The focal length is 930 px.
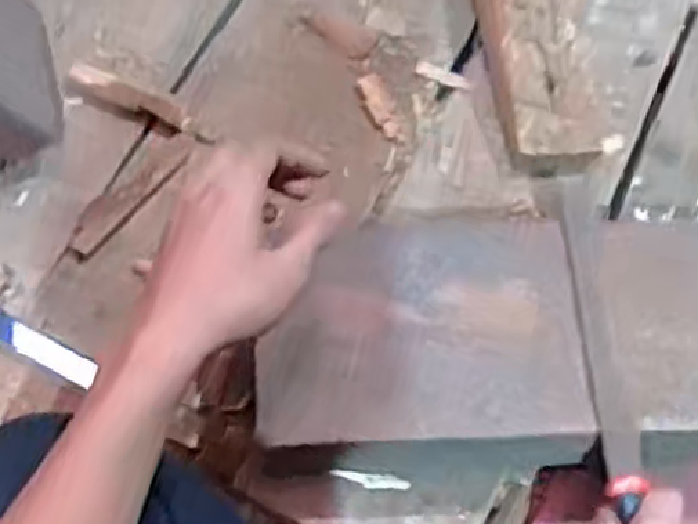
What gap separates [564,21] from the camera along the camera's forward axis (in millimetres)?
733

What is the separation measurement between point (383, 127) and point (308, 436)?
0.945ft

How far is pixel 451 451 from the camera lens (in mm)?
620

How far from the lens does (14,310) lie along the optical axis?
663 mm

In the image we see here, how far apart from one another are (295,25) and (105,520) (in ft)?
1.64

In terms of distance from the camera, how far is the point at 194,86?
753mm

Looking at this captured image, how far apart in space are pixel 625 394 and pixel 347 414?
16.9 cm

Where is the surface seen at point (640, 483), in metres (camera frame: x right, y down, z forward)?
(0.166, 0.126, 0.528)

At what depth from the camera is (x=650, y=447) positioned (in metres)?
0.64

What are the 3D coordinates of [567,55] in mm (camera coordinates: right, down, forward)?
(168, -157, 724)

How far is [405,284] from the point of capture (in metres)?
0.59

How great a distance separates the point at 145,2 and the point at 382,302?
0.36 meters

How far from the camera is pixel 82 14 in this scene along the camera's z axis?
0.77 metres

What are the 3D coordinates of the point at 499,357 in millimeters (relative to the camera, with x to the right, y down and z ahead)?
(93, 59, 574)

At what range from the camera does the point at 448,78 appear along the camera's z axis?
2.541 ft

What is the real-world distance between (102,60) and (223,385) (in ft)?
0.94

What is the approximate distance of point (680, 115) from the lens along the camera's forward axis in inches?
30.26

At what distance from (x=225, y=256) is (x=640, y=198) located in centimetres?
41.1
